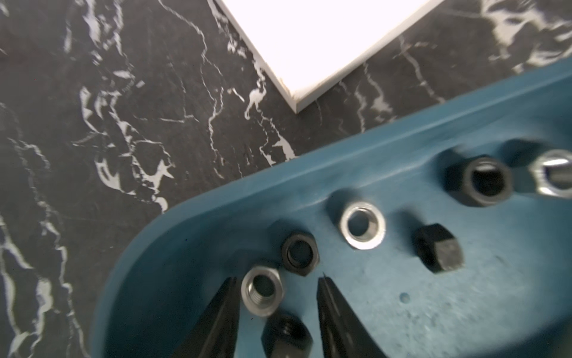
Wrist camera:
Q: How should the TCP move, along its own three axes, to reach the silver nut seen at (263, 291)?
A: left by 1.0 centimetres; down by 2.5 centimetres; forward by 1.5 centimetres
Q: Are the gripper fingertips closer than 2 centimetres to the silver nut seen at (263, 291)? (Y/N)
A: N
